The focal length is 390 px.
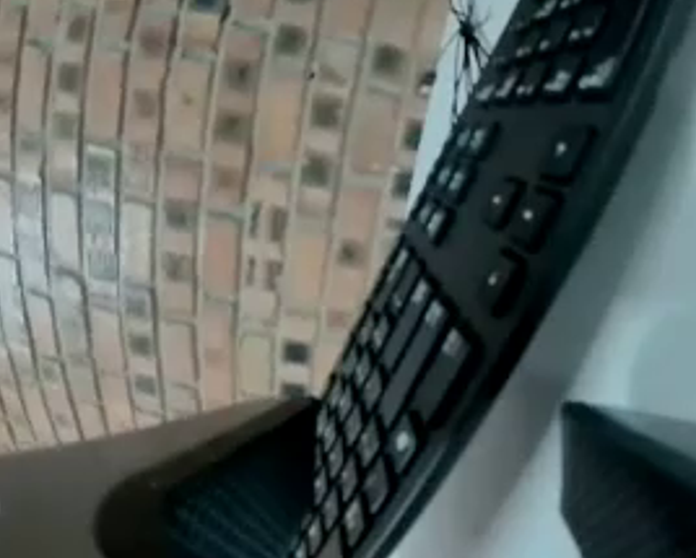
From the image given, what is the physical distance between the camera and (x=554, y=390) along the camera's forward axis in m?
0.139

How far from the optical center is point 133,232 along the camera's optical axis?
20.99 inches

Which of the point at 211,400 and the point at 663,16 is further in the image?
the point at 211,400

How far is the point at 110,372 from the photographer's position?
62.8 cm

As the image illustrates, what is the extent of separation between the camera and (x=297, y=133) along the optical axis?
47.8 centimetres

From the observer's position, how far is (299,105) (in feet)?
1.520

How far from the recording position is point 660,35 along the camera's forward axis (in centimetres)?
6.1

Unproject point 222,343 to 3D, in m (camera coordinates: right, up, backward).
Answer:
(-0.191, -0.099, -0.602)

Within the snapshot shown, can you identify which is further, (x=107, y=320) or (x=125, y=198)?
(x=107, y=320)

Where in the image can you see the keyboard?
[505,219]

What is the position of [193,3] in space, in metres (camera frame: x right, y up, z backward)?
(-0.207, 0.329, -0.413)

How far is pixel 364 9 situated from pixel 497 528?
20.35 inches

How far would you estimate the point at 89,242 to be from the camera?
0.539 meters

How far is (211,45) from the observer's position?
0.435m

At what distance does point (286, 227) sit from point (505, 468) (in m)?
0.421

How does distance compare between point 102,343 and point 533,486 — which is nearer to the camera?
point 533,486

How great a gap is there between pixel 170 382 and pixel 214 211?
0.989 ft

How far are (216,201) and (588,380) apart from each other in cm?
49.1
